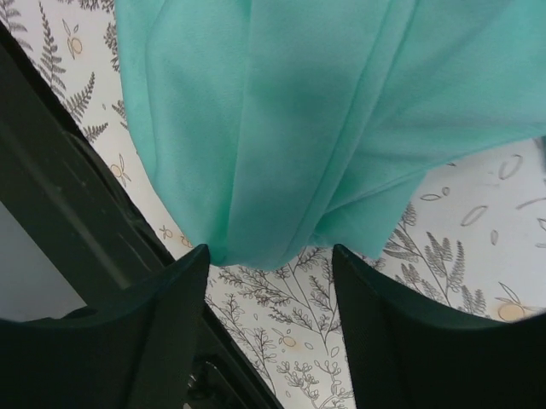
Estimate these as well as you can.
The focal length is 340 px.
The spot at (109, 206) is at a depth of 23.3 cm.
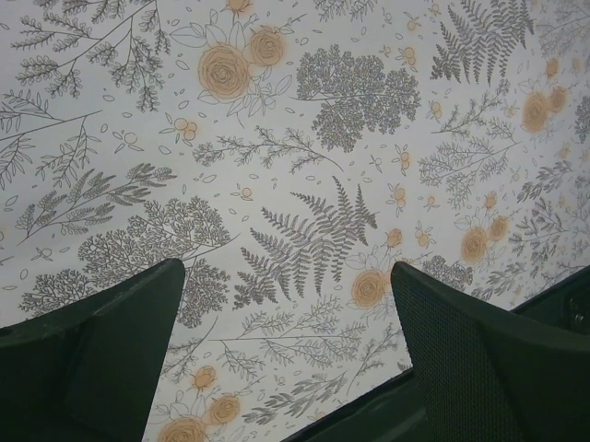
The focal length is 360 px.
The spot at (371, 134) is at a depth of 33.3 cm.
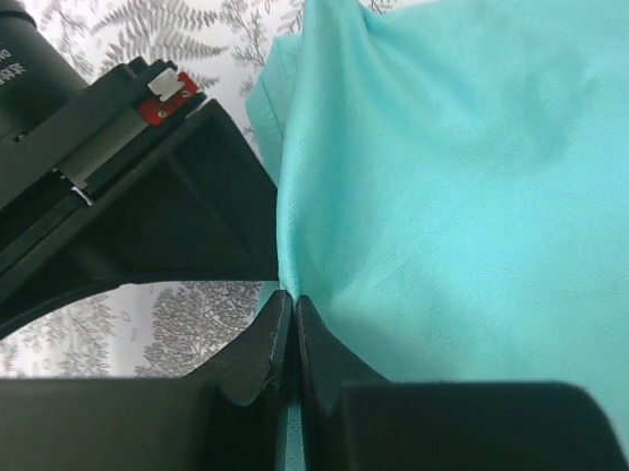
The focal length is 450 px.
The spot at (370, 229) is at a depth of 18.3 cm.
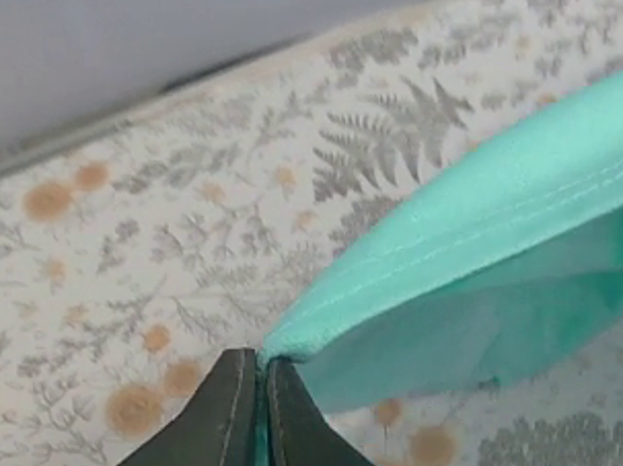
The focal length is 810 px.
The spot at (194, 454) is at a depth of 9.2 cm.
